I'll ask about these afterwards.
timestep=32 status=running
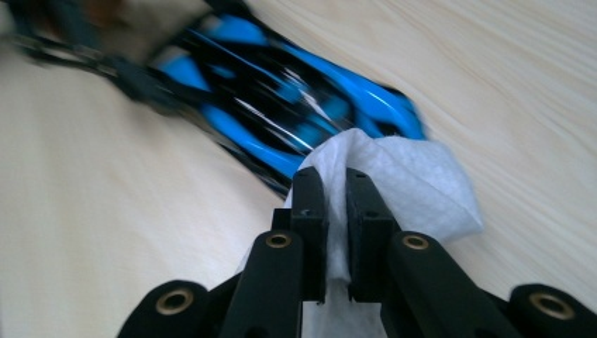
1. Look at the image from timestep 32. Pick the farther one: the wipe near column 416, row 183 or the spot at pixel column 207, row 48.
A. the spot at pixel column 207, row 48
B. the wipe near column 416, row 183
A
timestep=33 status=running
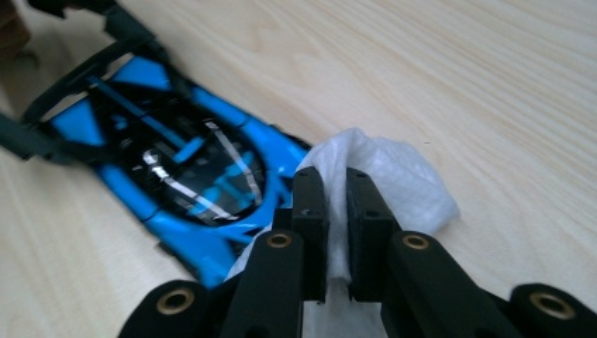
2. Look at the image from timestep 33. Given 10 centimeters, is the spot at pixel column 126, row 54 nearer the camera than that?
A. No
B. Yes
A
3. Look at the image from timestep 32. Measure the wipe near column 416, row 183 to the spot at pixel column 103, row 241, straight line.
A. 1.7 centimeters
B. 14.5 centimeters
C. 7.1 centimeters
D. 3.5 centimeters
B
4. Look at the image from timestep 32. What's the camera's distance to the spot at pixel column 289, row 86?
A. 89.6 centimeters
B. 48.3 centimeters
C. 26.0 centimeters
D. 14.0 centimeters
D
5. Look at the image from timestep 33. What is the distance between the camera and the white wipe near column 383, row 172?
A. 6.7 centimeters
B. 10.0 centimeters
B
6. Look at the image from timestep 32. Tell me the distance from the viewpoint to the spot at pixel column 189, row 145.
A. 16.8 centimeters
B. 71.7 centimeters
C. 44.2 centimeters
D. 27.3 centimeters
A
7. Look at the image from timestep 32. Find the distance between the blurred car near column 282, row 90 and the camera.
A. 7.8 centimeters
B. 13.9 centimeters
B
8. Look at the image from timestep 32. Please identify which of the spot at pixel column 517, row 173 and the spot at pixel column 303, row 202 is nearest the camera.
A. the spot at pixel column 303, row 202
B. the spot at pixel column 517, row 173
A
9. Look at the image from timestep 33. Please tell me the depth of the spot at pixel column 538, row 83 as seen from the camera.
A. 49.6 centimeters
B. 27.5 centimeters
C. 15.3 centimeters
C
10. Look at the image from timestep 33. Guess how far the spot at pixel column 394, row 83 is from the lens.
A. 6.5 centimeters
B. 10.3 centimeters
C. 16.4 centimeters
C
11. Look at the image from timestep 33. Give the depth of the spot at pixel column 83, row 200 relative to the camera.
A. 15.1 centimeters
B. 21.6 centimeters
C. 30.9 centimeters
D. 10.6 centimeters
A
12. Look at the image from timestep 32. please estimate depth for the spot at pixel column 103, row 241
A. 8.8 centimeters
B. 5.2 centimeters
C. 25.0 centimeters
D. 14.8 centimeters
D
